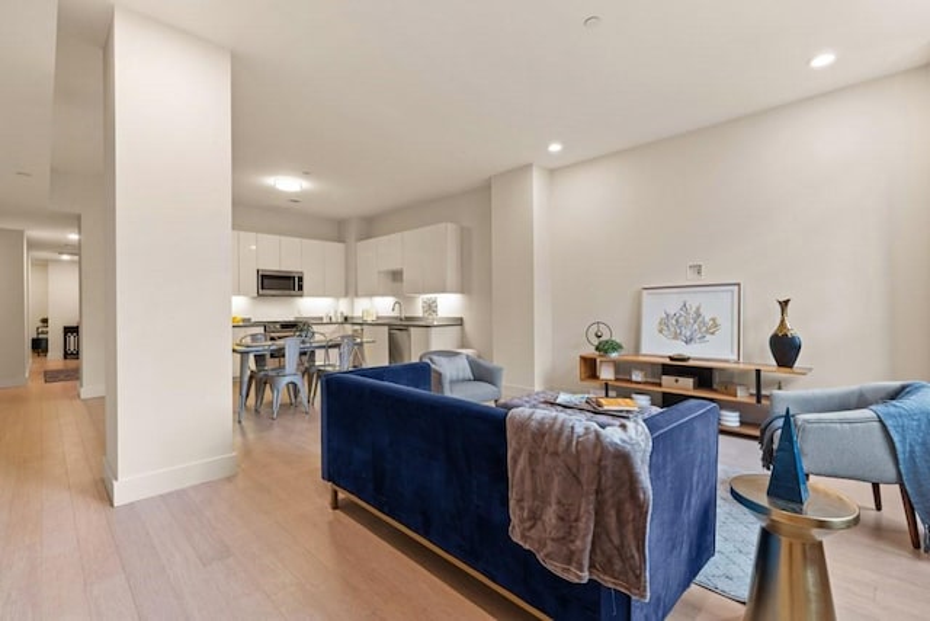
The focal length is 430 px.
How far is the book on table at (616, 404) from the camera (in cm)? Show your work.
Edges: (589, 402), (638, 404)
Actual size ≈ 30.8 cm
Size in the image = √((638 − 589)² + (404 − 402)²) = 49 px
Depth = focal length × actual size / size in the image = 430 × 30.8 / 49 = 270.3 cm
